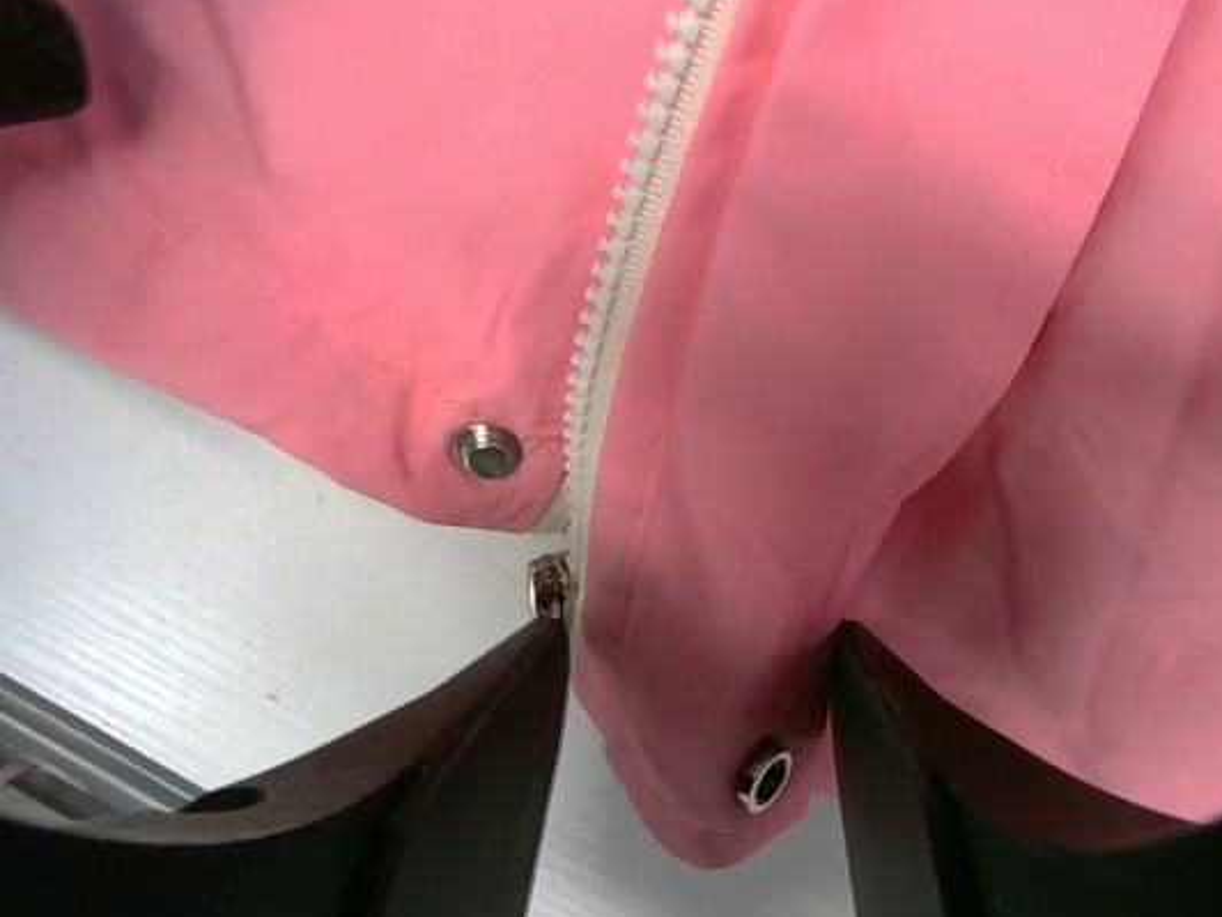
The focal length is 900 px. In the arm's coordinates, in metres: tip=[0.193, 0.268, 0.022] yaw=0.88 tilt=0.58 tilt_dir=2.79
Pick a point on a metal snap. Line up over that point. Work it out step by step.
Metal snap: pixel (488, 451)
Going straight down, the gripper lands at: (697, 640)
Error right in the image ≈ -0.032 m
Error up in the image ≈ 0.032 m
Image right, in the arm's axes = (cos(yaw), sin(yaw)) = (cos(0.88), sin(0.88)) = (0.637, 0.771)
Image up, in the arm's axes = (-sin(yaw), cos(yaw)) = (-0.771, 0.637)
Move = error right · image right + error up · image up = -0.032 · (0.637, 0.771) + 0.032 · (-0.771, 0.637) = (-0.045, -0.004) m
Target = tip + move = (0.193, 0.268) + (-0.045, -0.004) = (0.148, 0.264) m
Distance to move = √((-0.045)² + (-0.004)²) = 0.045 m
Lined up before moving (within 0.02 m)? 0.045 ≥ 0.02, so no
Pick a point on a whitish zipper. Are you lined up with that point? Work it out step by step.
Whitish zipper: pixel (701, 21)
Going straight down, the gripper lands at: (697, 640)
Error right in the image ≈ 0.007 m
Error up in the image ≈ 0.087 m
Image right, in the arm's axes = (cos(yaw), sin(yaw)) = (cos(0.88), sin(0.88)) = (0.637, 0.771)
Image up, in the arm's axes = (-sin(yaw), cos(yaw)) = (-0.771, 0.637)
Move = error right · image right + error up · image up = 0.007 · (0.637, 0.771) + 0.087 · (-0.771, 0.637) = (-0.063, 0.061) m
Target = tip + move = (0.193, 0.268) + (-0.063, 0.061) = (0.130, 0.329) m
Distance to move = √((-0.063)² + 0.061²) = 0.088 m
Lined up (within 0.02 m)? 0.088 ≥ 0.02, so no
